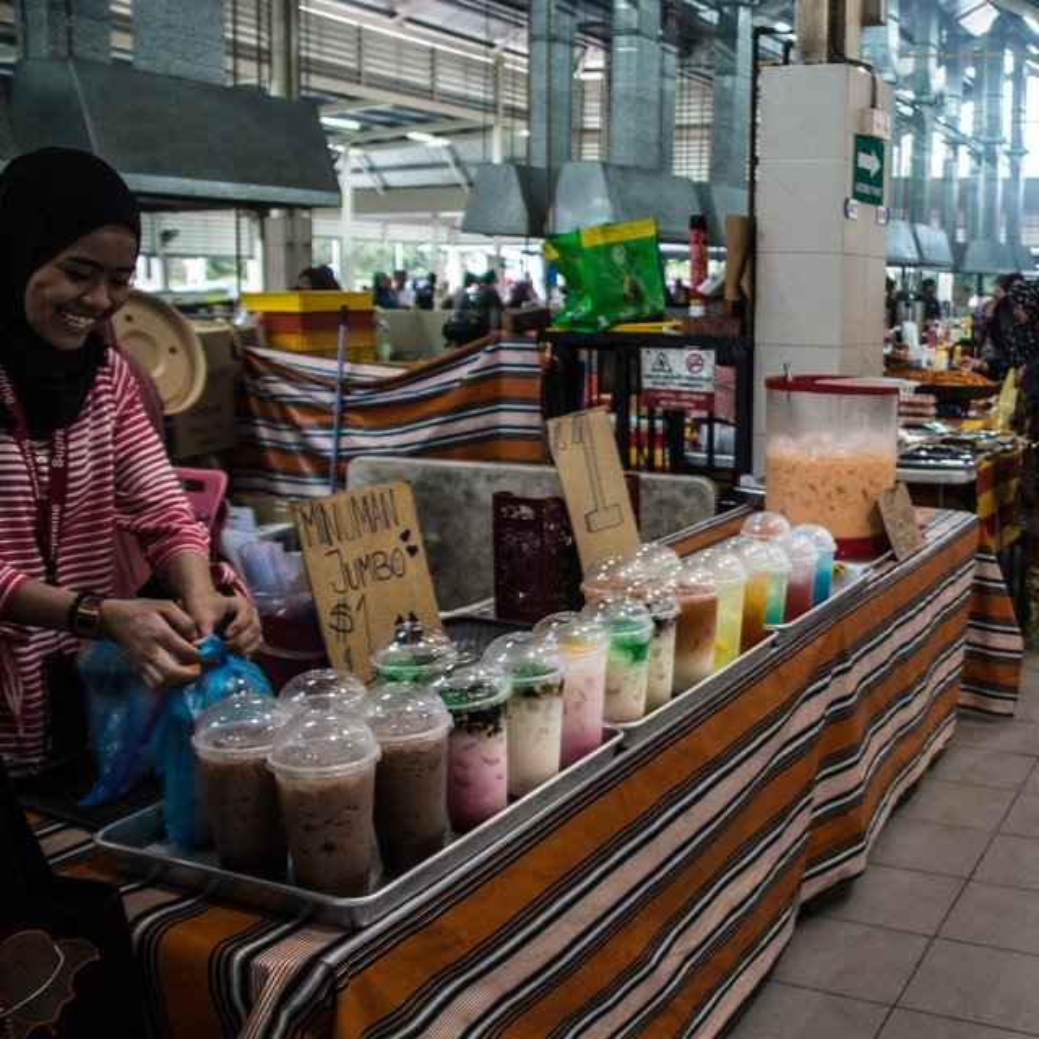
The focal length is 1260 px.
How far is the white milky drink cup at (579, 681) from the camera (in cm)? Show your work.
Opposite edges: (562, 612), (591, 753)
Real span ~ 21.7 cm
Apparent span = sqrt((591 - 562)**2 + (753 - 612)**2) = 144 px
Depth = focal length * real span / apparent span = 1260 * 21.7 / 144 = 189.9 cm
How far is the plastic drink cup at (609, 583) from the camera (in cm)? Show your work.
Opposite edges: (581, 588), (644, 573)
Real span ~ 12.0 cm
Apparent span = sqrt((644 - 581)**2 + (588 - 573)**2) = 65 px
Depth = focal length * real span / apparent span = 1260 * 12.0 / 65 = 232.6 cm
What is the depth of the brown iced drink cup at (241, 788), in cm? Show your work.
Opposite edges: (244, 695), (239, 873)
Real span ~ 20.8 cm
Apparent span = sqrt((244 - 239)**2 + (873 - 695)**2) = 178 px
Depth = focal length * real span / apparent span = 1260 * 20.8 / 178 = 147.2 cm
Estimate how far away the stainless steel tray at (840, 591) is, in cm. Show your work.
Opposite edges: (776, 645), (863, 564)
Real span ~ 28.5 cm
Apparent span = sqrt((863 - 776)**2 + (645 - 564)**2) = 119 px
Depth = focal length * real span / apparent span = 1260 * 28.5 / 119 = 301.8 cm
